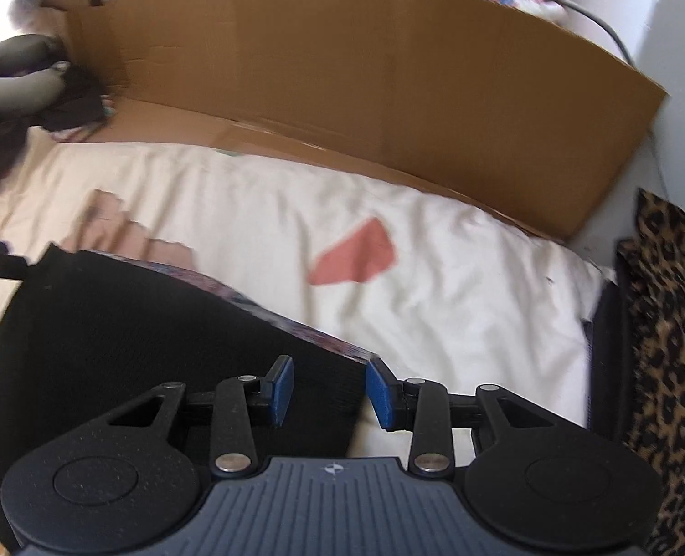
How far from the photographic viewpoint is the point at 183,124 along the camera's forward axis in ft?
1.39

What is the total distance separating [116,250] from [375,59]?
30.2 cm

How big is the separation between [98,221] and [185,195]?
0.336 ft

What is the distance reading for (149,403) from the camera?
0.07 metres

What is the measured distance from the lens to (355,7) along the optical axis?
23.6cm

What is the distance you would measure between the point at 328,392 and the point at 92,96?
653mm

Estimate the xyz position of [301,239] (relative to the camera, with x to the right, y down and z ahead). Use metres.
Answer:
(-0.035, -0.033, 0.287)

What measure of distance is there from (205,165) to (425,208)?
0.783ft

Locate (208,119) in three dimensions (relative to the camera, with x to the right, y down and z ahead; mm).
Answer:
(-194, -233, 429)

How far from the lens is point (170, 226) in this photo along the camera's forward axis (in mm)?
287

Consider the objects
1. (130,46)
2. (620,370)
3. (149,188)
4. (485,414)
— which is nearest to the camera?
(485,414)

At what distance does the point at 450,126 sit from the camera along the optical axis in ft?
0.94

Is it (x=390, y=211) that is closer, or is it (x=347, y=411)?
(x=347, y=411)

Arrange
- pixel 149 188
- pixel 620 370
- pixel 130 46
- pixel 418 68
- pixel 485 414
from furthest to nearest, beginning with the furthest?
1. pixel 130 46
2. pixel 149 188
3. pixel 418 68
4. pixel 620 370
5. pixel 485 414

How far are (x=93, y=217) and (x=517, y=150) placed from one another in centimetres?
42.8

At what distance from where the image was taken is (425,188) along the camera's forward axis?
348 mm

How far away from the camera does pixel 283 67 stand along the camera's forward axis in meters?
0.33

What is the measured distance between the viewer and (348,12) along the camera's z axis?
0.796 ft

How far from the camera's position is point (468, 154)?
300mm

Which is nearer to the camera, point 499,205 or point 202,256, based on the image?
point 202,256

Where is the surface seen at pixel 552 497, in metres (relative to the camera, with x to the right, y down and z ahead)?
(0.036, 0.037, 0.041)

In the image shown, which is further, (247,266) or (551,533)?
(247,266)

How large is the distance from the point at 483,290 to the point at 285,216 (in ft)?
0.60
